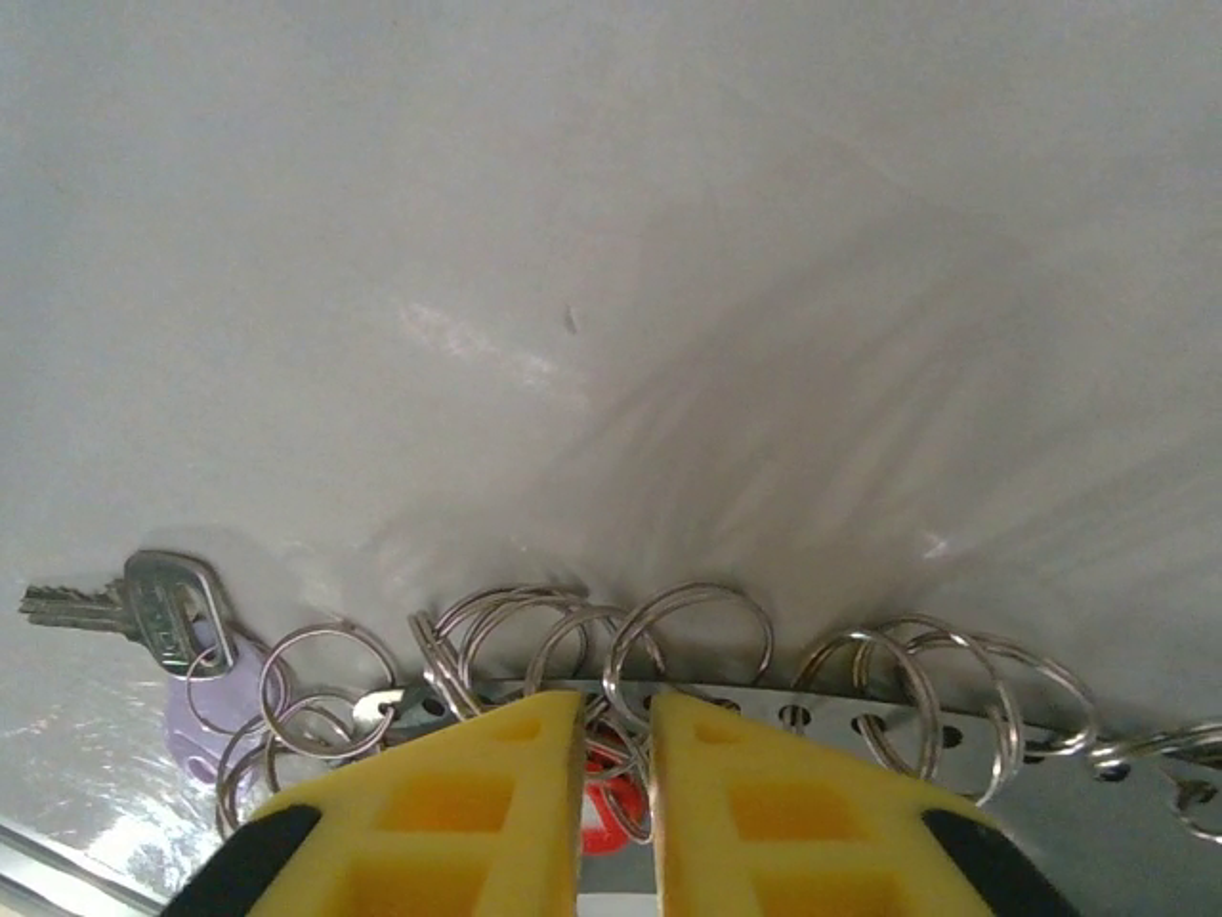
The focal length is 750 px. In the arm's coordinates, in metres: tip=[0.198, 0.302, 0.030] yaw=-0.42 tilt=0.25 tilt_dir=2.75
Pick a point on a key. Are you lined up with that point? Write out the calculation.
Key: at (163, 602)
Spot straight below the gripper: (639, 664)
Gap right in the picture ≈ -0.086 m
Gap up in the picture ≈ -0.010 m (as if seen from straight overhead; perspective puts the point's pixel above the landing spot)
Picture right, in the arm's axes = (cos(yaw), sin(yaw)) = (cos(-0.42), sin(-0.42)) = (0.913, -0.408)
Picture up, in the arm's axes = (-sin(yaw), cos(yaw)) = (0.408, 0.913)
Move = gap right × picture right + gap up × picture up = -0.086 × (0.913, -0.408) + (-0.010) × (0.408, 0.913) = (-0.083, 0.026) m
Target = tip + move = (0.198, 0.302) + (-0.083, 0.026) = (0.115, 0.328) m
Length of the move = √((-0.083)² + 0.026²) = 0.087 m
Lined up (within 0.02 m)? 0.087 ≥ 0.02, so no
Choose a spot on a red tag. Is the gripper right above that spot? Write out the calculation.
Red tag: at (600, 809)
Spot straight below the gripper: (639, 664)
Gap right in the picture ≈ -0.005 m
Gap up in the picture ≈ -0.026 m
Picture right, in the arm's axes = (cos(yaw), sin(yaw)) = (cos(-0.42), sin(-0.42)) = (0.913, -0.408)
Picture up, in the arm's axes = (-sin(yaw), cos(yaw)) = (0.408, 0.913)
Move = gap right × picture right + gap up × picture up = -0.005 × (0.913, -0.408) + (-0.026) × (0.408, 0.913) = (-0.015, -0.022) m
Target = tip + move = (0.198, 0.302) + (-0.015, -0.022) = (0.183, 0.280) m
Length of the move = √((-0.015)² + (-0.022)²) = 0.027 m
Lined up (within 0.02 m)? 0.027 ≥ 0.02, so no
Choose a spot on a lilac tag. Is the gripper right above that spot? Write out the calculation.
Lilac tag: at (201, 709)
Spot straight below the gripper: (639, 664)
Gap right in the picture ≈ -0.088 m
Gap up in the picture ≈ -0.037 m
Picture right, in the arm's axes = (cos(yaw), sin(yaw)) = (cos(-0.42), sin(-0.42)) = (0.913, -0.408)
Picture up, in the arm's axes = (-sin(yaw), cos(yaw)) = (0.408, 0.913)
Move = gap right × picture right + gap up × picture up = -0.088 × (0.913, -0.408) + (-0.037) × (0.408, 0.913) = (-0.095, 0.002) m
Target = tip + move = (0.198, 0.302) + (-0.095, 0.002) = (0.103, 0.304) m
Length of the move = √((-0.095)² + 0.002²) = 0.095 m
Lined up (within 0.02 m)? 0.095 ≥ 0.02, so no
